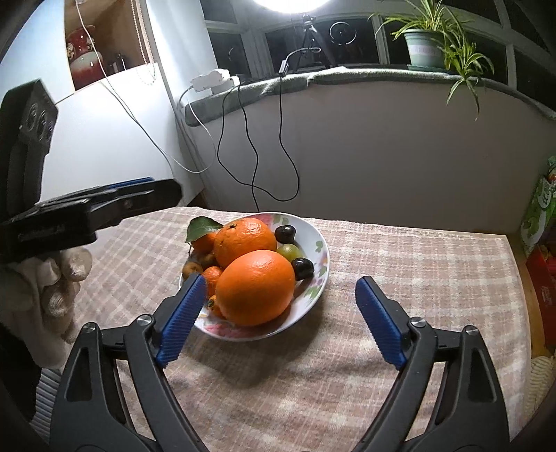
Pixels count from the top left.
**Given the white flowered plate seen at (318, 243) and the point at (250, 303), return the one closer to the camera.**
The point at (250, 303).

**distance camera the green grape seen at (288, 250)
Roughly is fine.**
24 centimetres.

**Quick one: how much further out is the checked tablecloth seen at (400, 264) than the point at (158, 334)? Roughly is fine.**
16 centimetres.

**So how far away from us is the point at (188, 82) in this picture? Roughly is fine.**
63 centimetres.

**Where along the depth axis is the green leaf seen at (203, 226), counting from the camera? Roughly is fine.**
25 centimetres.

